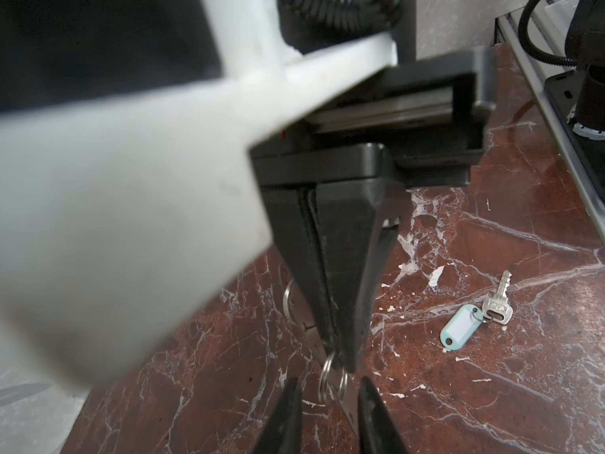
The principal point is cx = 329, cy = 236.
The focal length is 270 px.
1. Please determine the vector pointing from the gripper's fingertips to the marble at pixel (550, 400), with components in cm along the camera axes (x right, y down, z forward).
[17.8, 7.1, 12.2]
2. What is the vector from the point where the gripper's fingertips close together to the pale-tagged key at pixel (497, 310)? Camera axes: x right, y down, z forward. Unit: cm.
[16.4, 1.4, 16.7]
